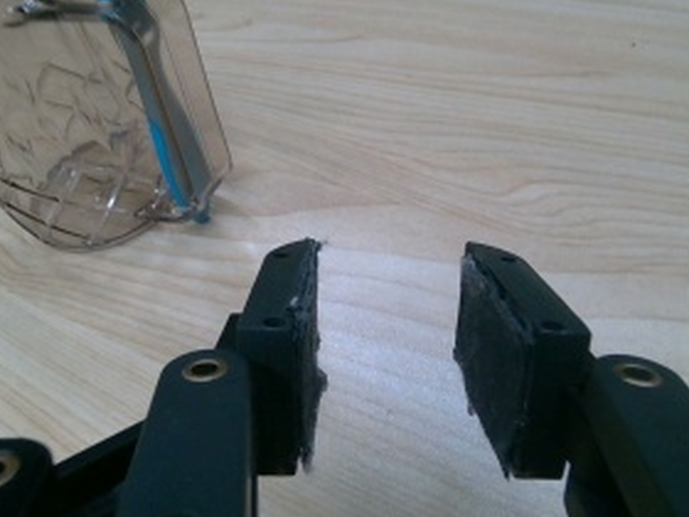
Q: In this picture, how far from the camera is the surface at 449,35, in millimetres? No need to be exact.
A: I'd estimate 252 millimetres.
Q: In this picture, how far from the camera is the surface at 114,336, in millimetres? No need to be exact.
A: I'd estimate 174 millimetres.
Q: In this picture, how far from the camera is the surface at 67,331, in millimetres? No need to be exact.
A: I'd estimate 178 millimetres.
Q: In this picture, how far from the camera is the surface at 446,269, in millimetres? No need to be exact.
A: I'd estimate 171 millimetres.
